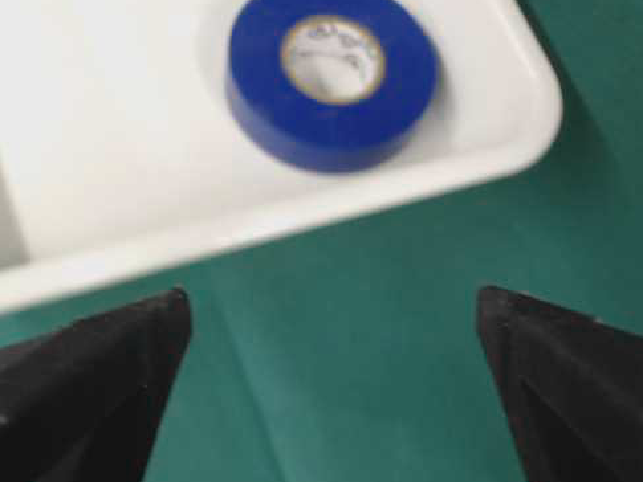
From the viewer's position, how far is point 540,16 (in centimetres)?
36.1

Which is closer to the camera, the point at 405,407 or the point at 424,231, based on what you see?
the point at 405,407

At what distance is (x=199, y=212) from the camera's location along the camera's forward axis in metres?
0.30

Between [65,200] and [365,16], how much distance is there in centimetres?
12.6

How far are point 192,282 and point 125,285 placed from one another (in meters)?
0.02

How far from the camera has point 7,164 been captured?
0.29 meters

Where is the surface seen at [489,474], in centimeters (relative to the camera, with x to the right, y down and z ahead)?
(5.4, 7.6, 27.5)

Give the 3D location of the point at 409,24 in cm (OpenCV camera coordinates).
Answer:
(3.2, -8.0, 32.1)

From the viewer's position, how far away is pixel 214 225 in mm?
254

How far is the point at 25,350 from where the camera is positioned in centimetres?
11.4

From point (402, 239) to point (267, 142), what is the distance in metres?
0.06

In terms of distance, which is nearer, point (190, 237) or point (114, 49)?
point (190, 237)

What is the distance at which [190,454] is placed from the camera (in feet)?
0.86

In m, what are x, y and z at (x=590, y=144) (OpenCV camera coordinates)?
(0.105, -0.038, 0.338)

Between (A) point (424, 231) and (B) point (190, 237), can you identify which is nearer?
(B) point (190, 237)

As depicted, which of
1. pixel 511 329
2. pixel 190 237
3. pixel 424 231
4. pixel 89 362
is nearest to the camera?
pixel 89 362

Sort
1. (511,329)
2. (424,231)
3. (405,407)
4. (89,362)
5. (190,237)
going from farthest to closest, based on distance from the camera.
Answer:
(424,231) > (405,407) > (190,237) > (511,329) > (89,362)

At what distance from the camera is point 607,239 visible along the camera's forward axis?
32.1cm

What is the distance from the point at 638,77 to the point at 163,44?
0.19 meters

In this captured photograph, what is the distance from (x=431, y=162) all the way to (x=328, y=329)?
0.07m

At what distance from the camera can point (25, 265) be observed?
0.918 ft

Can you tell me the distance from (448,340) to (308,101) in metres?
0.10

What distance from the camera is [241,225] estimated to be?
0.26 metres
